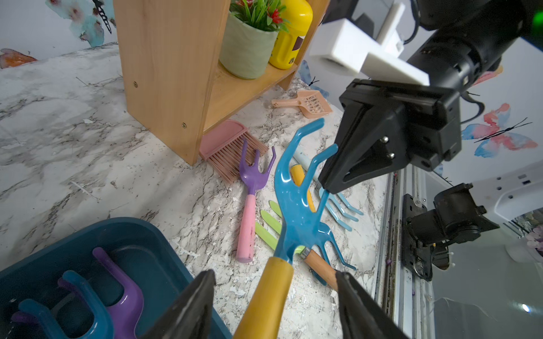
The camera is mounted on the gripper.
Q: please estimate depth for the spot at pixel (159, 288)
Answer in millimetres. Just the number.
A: 236
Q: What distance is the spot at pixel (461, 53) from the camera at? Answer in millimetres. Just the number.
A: 144
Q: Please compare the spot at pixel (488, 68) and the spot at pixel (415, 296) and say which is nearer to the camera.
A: spot at pixel (488, 68)
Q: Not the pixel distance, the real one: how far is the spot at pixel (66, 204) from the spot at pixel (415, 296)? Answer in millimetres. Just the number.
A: 594
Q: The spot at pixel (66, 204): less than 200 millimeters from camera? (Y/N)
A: N
